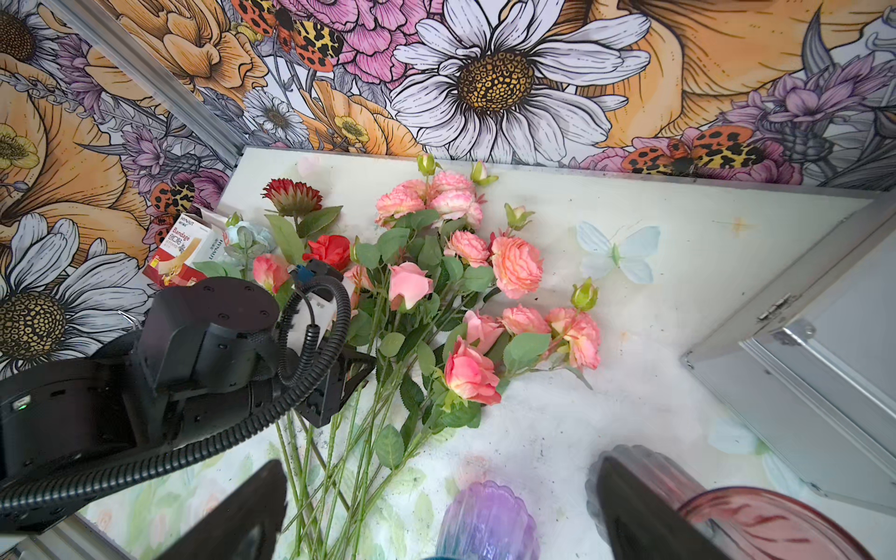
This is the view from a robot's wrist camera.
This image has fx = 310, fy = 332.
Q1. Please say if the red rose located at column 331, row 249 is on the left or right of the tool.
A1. left

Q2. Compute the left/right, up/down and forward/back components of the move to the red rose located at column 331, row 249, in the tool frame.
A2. left 17.5 cm, down 7.7 cm and forward 40.7 cm

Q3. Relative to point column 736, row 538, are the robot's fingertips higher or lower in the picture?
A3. higher

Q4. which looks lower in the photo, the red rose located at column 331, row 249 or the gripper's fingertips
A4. the gripper's fingertips

